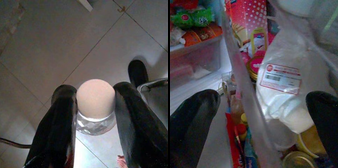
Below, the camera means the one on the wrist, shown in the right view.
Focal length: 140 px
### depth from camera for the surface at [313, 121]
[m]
0.097 m.

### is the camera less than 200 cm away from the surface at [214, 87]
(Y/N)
Y.

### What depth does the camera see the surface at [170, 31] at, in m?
0.541 m.

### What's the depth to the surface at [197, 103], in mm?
78 mm.

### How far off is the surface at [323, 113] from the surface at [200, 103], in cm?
7.2 cm.

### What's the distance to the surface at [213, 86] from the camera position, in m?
0.787 m.

